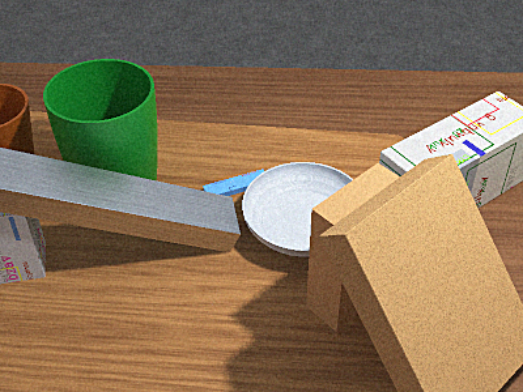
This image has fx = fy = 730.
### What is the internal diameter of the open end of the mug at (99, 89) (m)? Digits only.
0.09

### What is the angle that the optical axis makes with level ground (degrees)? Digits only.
44

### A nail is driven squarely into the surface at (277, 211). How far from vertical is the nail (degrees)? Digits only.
0

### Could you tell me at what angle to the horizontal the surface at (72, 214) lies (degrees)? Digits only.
90

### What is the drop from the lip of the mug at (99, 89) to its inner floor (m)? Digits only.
0.11

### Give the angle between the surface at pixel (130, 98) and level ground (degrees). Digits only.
87

